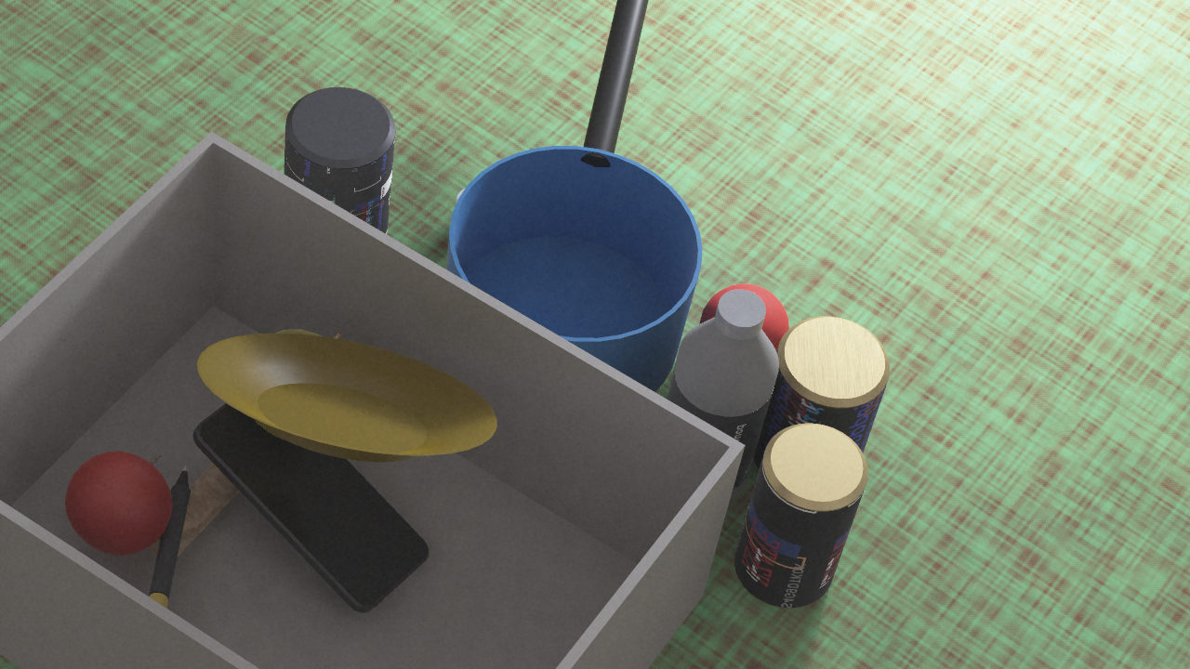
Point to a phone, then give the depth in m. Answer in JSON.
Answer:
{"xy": [316, 507], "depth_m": 1.612}

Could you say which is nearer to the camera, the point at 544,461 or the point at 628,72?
the point at 544,461

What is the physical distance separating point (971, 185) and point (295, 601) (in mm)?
620

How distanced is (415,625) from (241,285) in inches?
10.58

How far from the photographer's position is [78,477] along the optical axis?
156.3 cm

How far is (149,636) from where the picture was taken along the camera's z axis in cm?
142.9

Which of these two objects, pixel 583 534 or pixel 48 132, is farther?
pixel 48 132

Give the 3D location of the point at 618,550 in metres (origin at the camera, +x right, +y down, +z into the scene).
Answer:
(0.015, 0.141, 1.663)

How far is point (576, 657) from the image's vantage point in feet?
4.655

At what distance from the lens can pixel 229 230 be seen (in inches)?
66.00

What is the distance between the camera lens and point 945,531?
170.9 cm

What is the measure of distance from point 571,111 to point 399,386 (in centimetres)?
39.6

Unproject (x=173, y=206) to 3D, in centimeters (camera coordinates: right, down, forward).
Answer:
(-26.7, -8.1, 161.6)

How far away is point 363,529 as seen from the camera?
5.321 ft

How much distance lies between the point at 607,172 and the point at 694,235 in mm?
85

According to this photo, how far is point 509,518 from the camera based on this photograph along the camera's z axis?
167.1cm

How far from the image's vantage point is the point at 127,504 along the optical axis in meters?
1.550

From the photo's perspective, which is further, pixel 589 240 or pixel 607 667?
pixel 589 240
